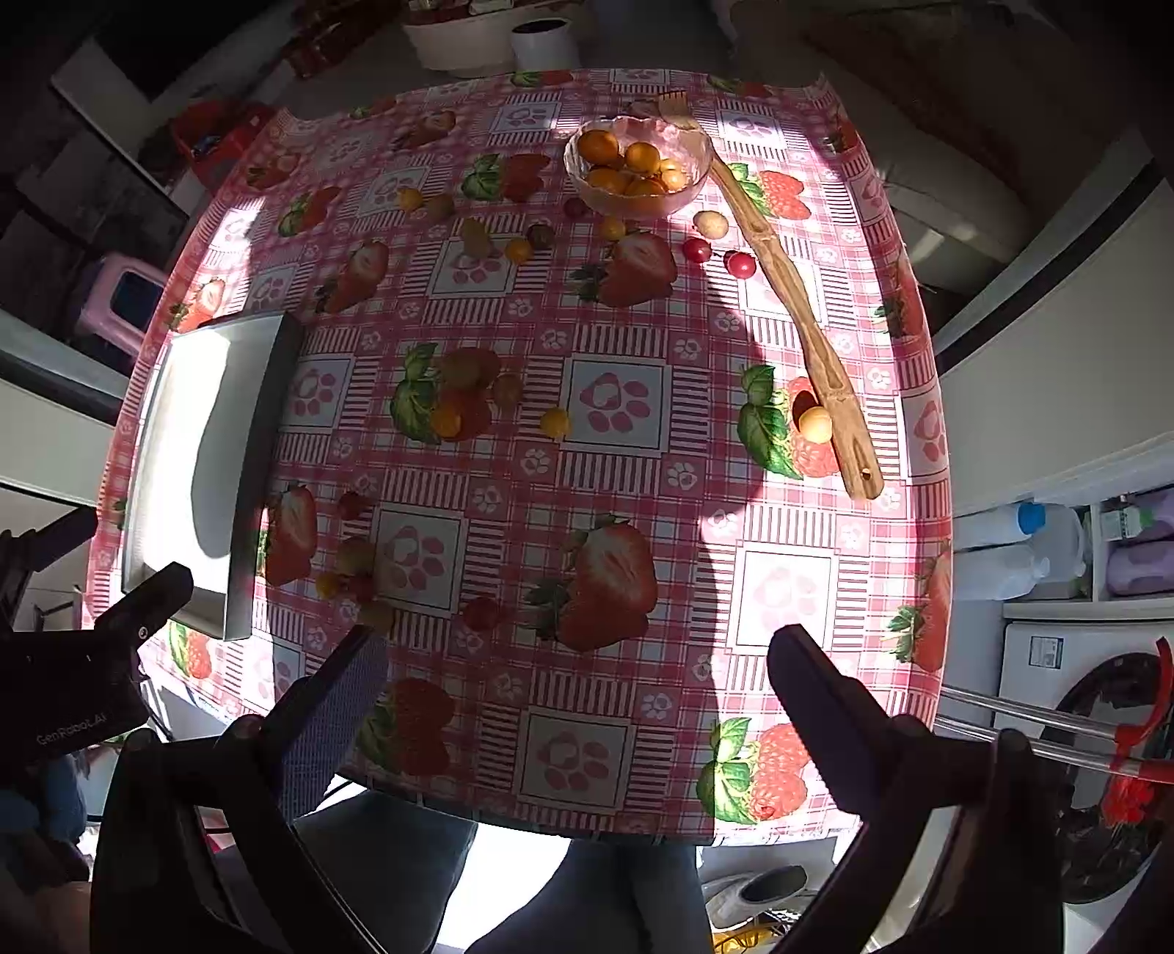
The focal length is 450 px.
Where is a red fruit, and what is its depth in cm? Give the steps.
Location: (613, 561)
Opposite edges: (612, 523), (618, 606)
Size in pixels = √((618 - 612)² + (606 - 523)²) = 83 px
Physical size ≈ 5.3 cm
Depth = focal length × physical size / size in pixels = 450 × 5.3 / 83 = 28.7 cm
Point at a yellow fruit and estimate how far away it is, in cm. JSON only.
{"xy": [642, 157], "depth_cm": 30.9}
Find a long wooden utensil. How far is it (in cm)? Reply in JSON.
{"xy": [829, 379], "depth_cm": 28.1}
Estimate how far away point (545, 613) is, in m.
0.283
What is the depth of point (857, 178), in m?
0.294
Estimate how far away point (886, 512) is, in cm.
26.4
